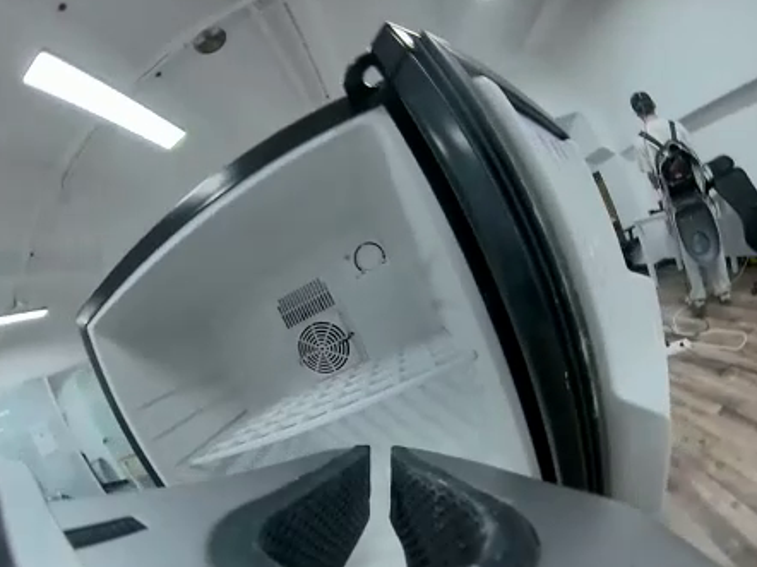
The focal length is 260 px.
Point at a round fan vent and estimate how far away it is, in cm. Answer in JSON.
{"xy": [324, 346], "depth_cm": 38.0}
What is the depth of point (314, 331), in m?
0.381
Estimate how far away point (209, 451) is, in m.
0.275
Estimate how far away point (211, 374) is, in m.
0.351
